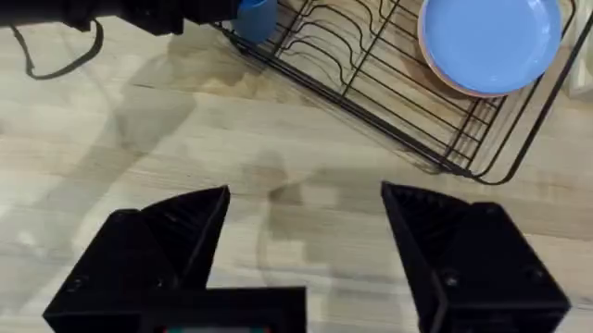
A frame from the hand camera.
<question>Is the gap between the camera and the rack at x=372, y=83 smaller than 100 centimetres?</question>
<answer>Yes.</answer>
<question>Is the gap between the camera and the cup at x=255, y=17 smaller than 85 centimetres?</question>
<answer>Yes.</answer>
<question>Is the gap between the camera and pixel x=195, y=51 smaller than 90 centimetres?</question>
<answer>Yes.</answer>
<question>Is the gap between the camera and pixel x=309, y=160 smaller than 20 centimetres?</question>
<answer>No.</answer>
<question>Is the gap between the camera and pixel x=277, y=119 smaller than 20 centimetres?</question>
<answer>No.</answer>
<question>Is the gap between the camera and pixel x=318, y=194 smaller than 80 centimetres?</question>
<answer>Yes.</answer>
